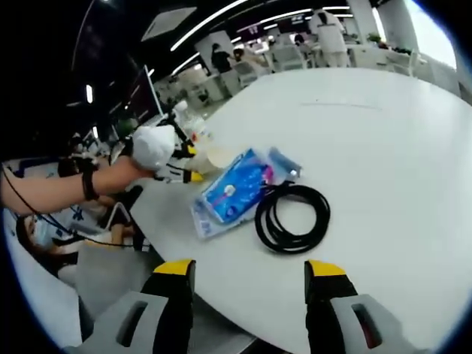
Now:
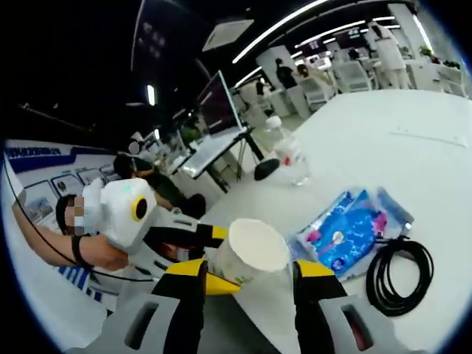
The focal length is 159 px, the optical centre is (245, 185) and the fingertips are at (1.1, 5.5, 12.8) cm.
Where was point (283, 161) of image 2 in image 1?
[191, 138]
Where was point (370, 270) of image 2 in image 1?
[257, 213]
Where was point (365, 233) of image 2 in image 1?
[254, 184]
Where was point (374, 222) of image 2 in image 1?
[264, 174]
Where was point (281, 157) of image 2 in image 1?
[189, 135]
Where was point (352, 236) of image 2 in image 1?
[242, 187]
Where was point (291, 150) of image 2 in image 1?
[197, 128]
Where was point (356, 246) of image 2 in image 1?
[246, 195]
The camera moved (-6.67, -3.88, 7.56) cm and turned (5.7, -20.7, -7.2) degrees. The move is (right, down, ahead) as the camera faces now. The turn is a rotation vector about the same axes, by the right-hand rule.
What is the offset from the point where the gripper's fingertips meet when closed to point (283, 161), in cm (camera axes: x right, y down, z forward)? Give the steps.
Match in image 1: (191, 138)
Lens distortion: too large to triangulate
Depth ≈ 36.0 cm
Right of the camera ≈ 8.8 cm
Down from the camera ≈ -5.6 cm
From the fingertips = (right, down, depth) - fingertips = (8.8, -5.6, 36.0) - (1.1, 5.5, 12.8) = (7.7, -11.1, 23.2) cm
Would the fingertips close on that exact spot? no
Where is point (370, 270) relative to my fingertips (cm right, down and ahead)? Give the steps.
Match in image 1: (257, 213)
Lens distortion: too large to triangulate
Depth ≈ 13.7 cm
Right of the camera ≈ 16.1 cm
Down from the camera ≈ 10.9 cm
From the fingertips = (right, down, depth) - fingertips = (16.1, 10.9, 13.7) - (1.1, 5.5, 12.8) = (15.0, 5.4, 0.9) cm
Would the fingertips close on that exact spot? no
